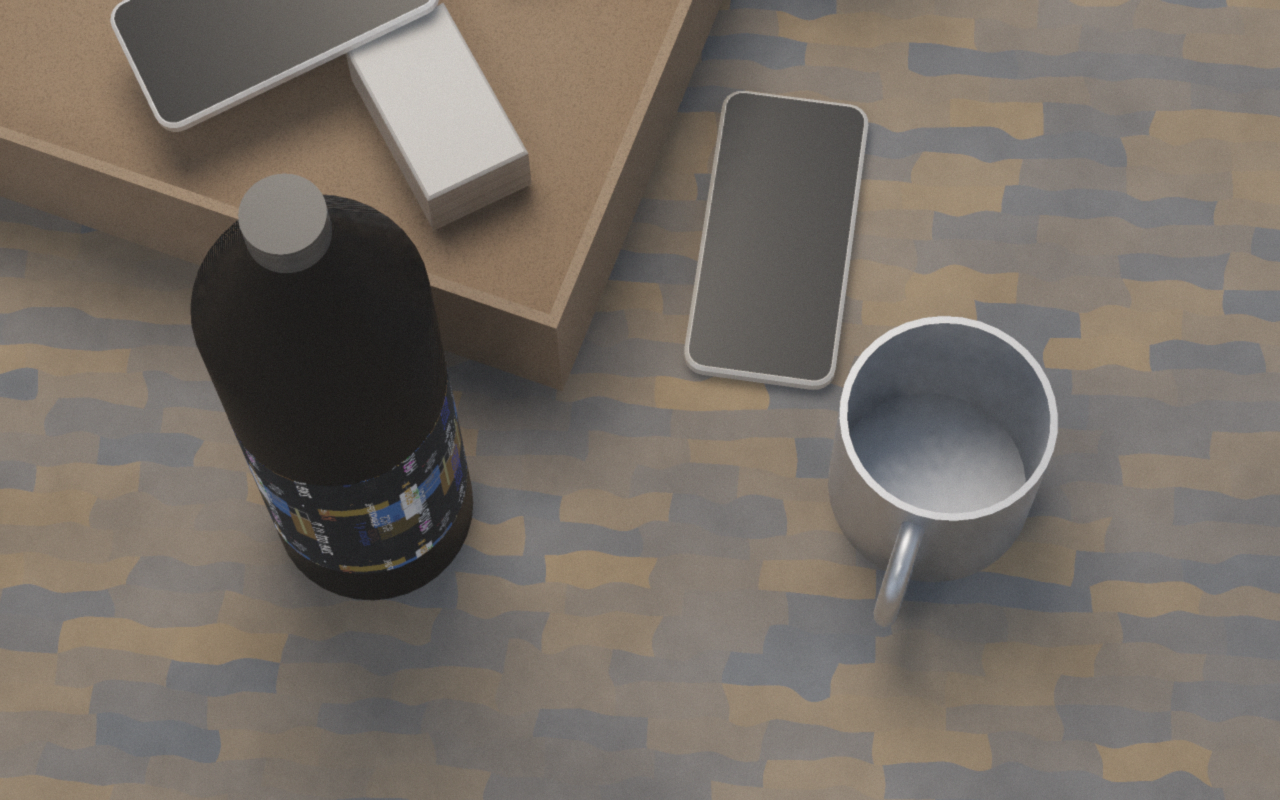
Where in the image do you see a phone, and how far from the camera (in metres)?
(777, 240), 1.245 metres

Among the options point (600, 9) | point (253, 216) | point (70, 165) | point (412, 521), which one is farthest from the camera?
point (600, 9)

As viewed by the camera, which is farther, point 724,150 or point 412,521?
point 724,150

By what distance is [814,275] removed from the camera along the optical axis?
1.239 metres

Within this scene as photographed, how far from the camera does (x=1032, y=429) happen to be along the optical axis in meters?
1.175

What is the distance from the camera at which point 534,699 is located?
3.867 feet

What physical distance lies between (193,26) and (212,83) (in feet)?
0.097

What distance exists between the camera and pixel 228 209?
3.871ft

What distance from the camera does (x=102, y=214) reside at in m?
1.237

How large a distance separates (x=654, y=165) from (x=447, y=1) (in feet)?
0.429

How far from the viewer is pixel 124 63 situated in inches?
50.64

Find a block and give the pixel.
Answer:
(439, 117)

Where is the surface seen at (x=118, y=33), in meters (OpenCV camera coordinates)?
(-0.239, -0.168, 1.247)

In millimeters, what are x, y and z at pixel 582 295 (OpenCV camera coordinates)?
(-25, -46, 1195)

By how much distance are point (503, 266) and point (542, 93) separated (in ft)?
0.295

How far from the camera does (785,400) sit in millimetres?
1226

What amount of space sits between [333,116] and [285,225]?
0.366m

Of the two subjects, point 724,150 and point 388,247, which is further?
point 724,150

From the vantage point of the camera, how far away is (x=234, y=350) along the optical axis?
3.177ft
